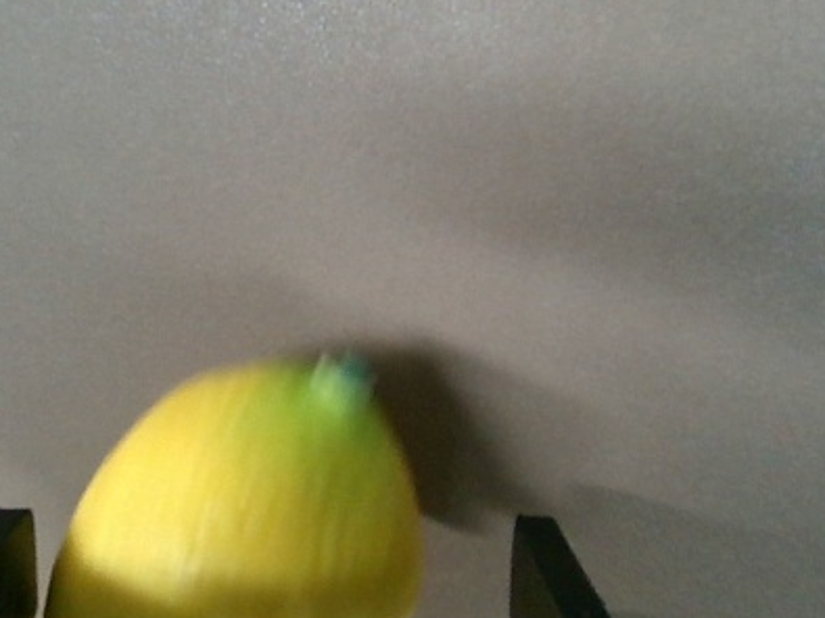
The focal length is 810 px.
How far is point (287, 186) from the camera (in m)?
0.158
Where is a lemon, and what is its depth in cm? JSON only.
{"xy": [239, 573], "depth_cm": 11.6}
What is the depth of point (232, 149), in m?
0.160
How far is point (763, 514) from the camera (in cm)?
14.8
